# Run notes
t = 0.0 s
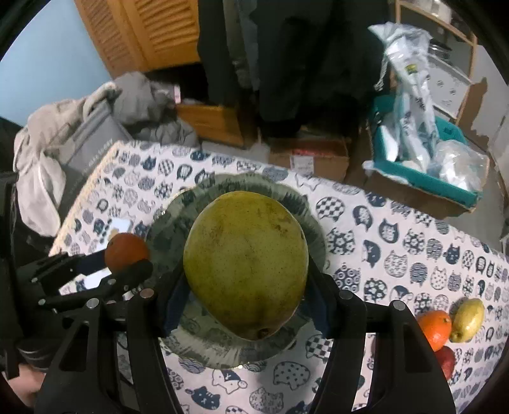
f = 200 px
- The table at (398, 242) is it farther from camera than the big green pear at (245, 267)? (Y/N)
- Y
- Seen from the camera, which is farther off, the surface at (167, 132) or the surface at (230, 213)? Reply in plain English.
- The surface at (167, 132), by depth.
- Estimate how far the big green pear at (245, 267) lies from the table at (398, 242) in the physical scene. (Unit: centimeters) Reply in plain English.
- Around 26.3 cm.
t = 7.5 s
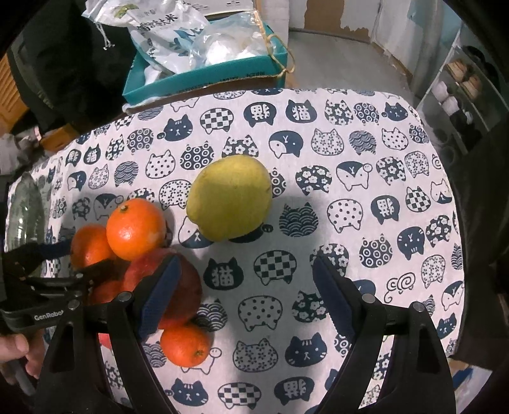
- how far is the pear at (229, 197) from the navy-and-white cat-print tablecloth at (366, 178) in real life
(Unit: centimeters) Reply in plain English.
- About 16.1 cm apart.
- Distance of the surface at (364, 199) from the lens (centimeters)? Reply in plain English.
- Approximately 19.0 cm.
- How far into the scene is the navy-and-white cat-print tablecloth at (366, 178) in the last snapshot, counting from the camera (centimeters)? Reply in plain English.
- 19.6 cm.
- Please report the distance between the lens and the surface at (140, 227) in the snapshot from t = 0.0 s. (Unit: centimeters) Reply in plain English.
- Close to 32.8 cm.
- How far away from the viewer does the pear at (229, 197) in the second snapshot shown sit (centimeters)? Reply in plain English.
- I'd estimate 14.8 cm.
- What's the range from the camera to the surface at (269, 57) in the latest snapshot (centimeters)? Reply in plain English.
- It's 29.8 cm away.
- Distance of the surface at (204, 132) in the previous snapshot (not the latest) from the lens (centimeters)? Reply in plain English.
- Around 84.9 cm.
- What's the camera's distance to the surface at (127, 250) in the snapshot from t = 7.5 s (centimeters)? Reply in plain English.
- Close to 15.1 cm.
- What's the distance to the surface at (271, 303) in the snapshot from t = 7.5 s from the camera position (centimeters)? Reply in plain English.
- It's about 17.1 cm away.
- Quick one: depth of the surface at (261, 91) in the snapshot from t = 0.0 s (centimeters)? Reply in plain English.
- I'd estimate 41.2 cm.
